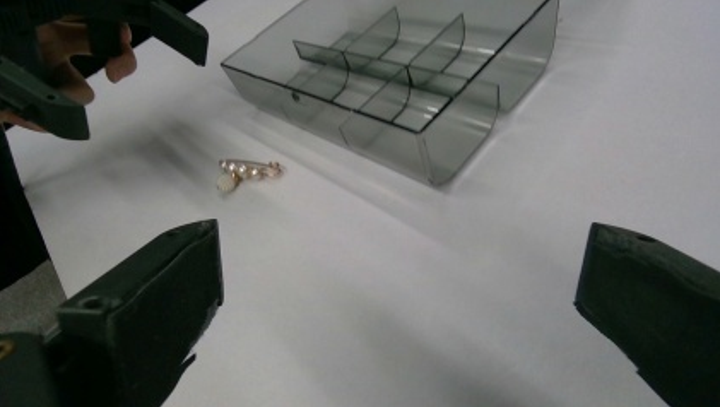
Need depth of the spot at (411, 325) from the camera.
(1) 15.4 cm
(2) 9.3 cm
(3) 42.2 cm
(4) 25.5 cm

(1)

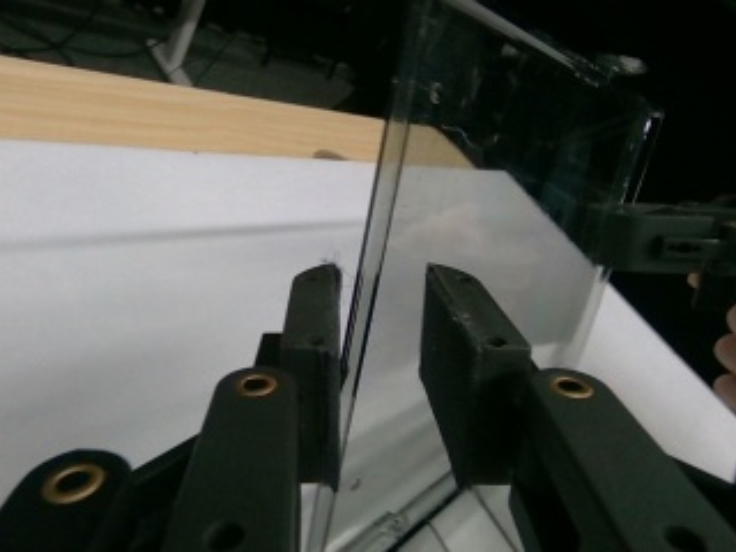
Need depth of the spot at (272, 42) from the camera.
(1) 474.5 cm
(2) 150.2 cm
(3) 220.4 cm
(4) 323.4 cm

(3)

